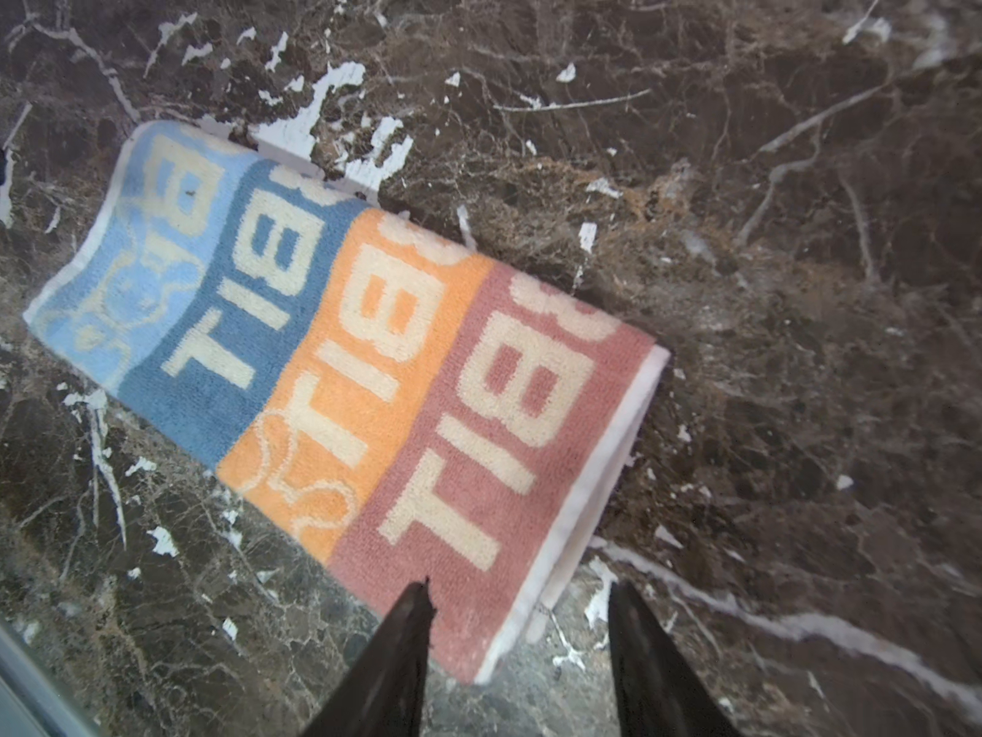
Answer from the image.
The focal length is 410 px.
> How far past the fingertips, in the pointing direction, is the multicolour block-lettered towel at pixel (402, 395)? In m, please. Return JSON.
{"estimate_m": 0.076}
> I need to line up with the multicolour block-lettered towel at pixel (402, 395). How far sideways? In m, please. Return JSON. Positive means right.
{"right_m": -0.041}
